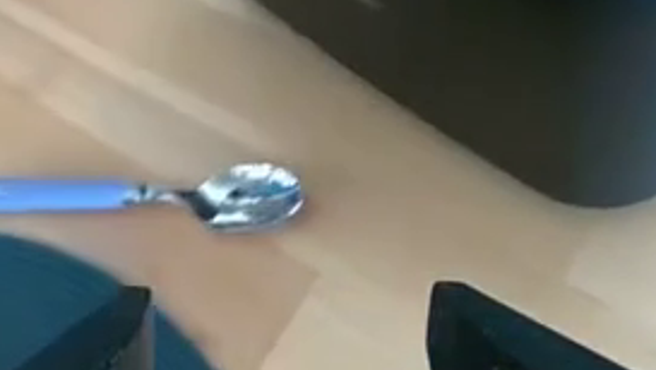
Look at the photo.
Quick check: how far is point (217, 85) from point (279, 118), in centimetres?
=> Approx. 3.9 centimetres
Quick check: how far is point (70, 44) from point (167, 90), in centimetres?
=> Approx. 6.8 centimetres
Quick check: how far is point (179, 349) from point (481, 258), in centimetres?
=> Approx. 12.8 centimetres
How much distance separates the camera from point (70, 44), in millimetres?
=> Approx. 404 millimetres
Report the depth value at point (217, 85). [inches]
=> Approx. 14.9 inches
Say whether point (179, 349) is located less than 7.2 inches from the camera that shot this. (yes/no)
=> No
